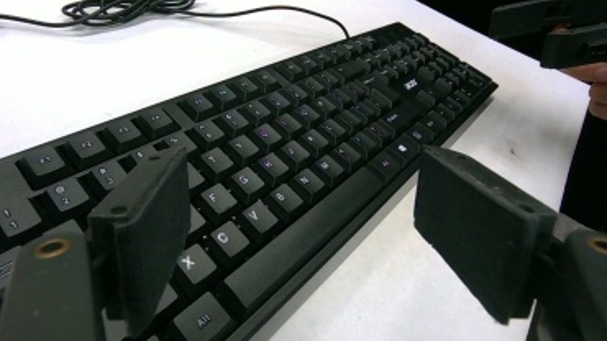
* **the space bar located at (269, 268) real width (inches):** 0.7
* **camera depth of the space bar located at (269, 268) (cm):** 15.5
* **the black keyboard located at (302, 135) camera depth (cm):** 21.8
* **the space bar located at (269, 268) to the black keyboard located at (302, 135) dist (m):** 0.089
